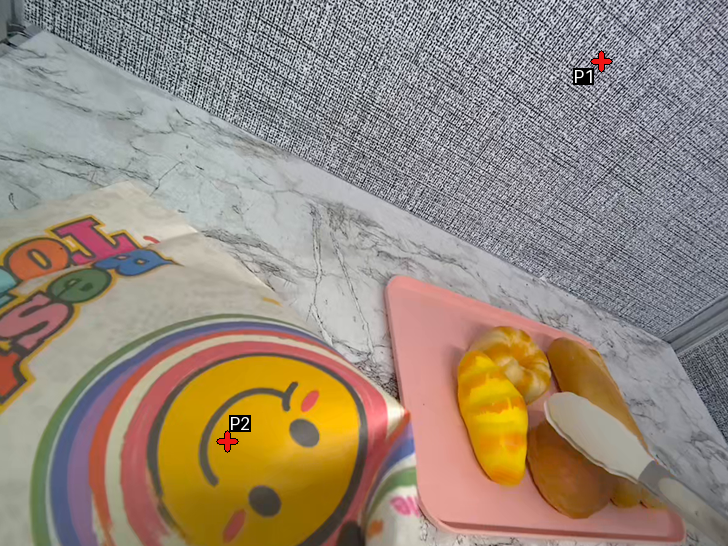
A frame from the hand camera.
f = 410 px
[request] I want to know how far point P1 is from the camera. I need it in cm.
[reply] roughly 54.8 cm
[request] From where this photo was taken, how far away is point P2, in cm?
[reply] roughly 11.6 cm
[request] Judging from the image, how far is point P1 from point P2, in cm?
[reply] roughly 62.2 cm
